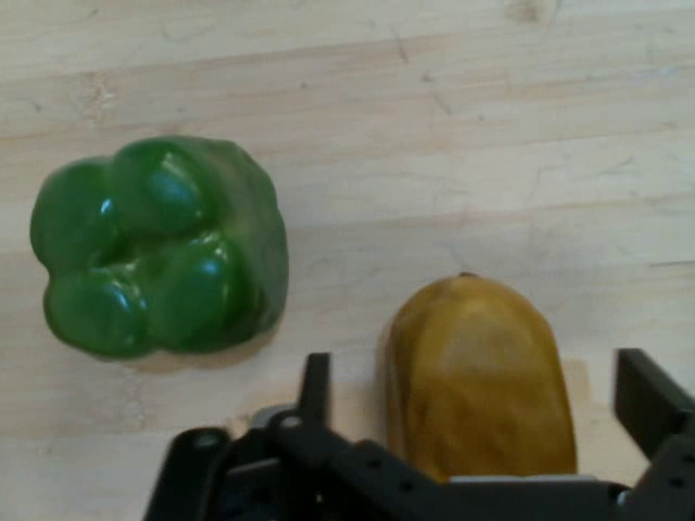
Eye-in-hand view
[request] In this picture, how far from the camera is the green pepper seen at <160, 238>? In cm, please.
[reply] 18.3
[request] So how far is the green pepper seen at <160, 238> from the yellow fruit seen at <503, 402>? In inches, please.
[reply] 4.2
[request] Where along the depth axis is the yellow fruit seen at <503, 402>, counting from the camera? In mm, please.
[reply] 185
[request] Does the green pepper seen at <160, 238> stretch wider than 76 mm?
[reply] no
